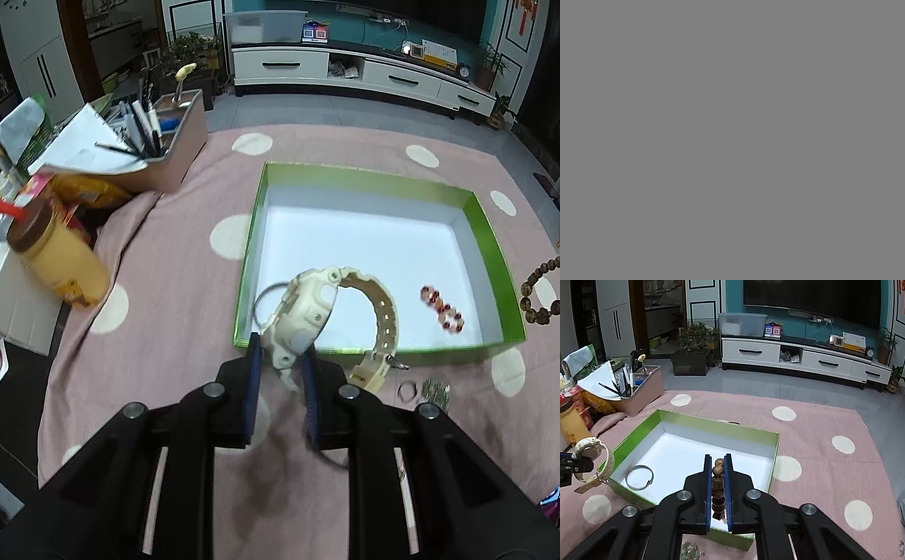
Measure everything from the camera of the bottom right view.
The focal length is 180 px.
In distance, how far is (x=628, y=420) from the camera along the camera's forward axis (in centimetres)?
46.8

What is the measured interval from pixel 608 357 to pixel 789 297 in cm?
295.9

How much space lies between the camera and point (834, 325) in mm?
1595

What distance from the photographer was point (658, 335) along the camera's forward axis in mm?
2894

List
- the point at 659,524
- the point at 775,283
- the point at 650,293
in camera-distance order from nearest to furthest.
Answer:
the point at 659,524 → the point at 775,283 → the point at 650,293

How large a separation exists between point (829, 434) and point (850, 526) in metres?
0.259

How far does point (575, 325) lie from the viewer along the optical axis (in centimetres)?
215.4

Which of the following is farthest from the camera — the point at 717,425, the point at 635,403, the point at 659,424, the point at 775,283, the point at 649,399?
the point at 775,283

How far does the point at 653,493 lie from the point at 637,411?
0.990 ft

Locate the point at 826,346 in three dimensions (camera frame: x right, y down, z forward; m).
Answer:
(0.988, -0.744, 1.576)

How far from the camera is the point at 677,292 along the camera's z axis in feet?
10.031

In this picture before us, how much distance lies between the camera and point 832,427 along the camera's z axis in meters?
0.458

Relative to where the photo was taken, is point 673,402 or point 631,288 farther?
point 631,288

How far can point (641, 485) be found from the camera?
301 millimetres

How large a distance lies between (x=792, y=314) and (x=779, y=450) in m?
1.862

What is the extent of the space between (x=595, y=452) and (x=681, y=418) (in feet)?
0.695

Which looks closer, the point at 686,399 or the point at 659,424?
the point at 659,424

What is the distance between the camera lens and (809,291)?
1427mm

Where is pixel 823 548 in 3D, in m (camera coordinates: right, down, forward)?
(0.031, 0.043, 0.043)

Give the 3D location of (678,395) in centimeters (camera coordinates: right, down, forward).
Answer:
(-18.0, -8.1, 58.1)

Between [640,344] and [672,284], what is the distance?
1.910 metres

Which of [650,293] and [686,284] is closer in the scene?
[686,284]

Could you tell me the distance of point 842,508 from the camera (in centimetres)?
26.3
